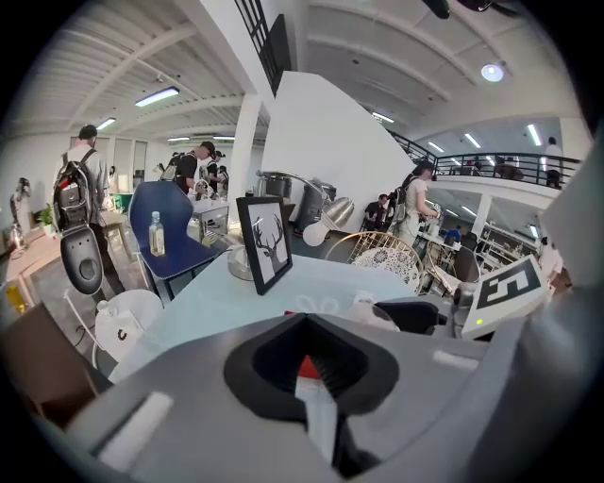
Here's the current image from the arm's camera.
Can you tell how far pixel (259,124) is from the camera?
Somewhere near 293.2 cm.
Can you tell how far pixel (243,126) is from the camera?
Somewhere near 179.3 cm.
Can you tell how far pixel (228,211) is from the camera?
Somewhere near 201.1 cm.
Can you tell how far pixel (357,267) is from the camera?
Somewhere near 48.2 cm.
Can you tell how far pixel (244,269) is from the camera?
Somewhere near 32.4 cm.
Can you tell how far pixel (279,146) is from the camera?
Somewhere near 253.2 cm.
